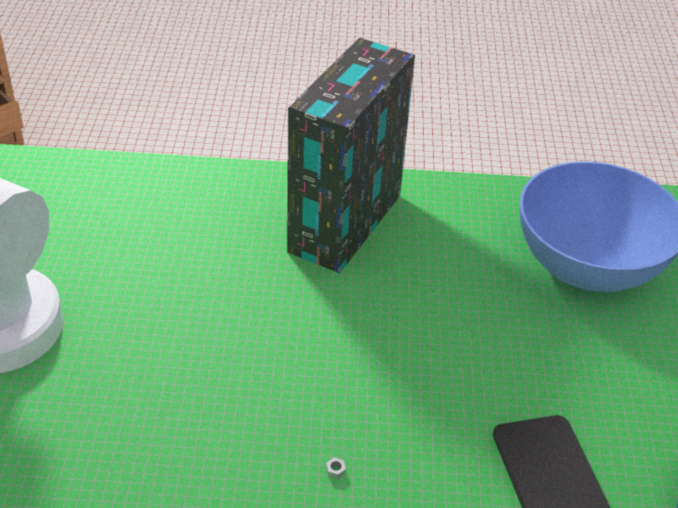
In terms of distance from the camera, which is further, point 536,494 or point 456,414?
point 456,414

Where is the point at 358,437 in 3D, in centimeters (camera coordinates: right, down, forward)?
(1.9, 17.2, 94.3)

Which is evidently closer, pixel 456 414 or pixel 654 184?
pixel 456 414

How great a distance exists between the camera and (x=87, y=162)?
122.8 centimetres

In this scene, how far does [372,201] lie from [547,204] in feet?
0.670

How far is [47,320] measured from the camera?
989mm

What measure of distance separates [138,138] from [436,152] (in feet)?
2.410

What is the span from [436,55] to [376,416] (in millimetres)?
1990

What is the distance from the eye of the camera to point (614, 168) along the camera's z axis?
1.143 m

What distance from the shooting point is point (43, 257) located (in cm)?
110.3

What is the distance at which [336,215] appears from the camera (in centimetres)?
105.0

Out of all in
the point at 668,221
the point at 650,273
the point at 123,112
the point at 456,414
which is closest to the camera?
the point at 456,414

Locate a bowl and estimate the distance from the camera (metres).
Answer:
[599,225], 1.162 metres

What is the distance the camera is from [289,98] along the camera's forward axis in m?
2.620

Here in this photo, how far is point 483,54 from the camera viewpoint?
2.818 m

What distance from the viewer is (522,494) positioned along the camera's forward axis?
0.895 metres

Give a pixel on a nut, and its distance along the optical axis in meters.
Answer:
(337,464), 0.915 meters

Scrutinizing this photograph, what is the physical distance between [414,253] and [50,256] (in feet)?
1.326

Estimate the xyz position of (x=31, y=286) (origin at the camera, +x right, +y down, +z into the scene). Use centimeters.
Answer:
(-31.2, 3.3, 102.1)
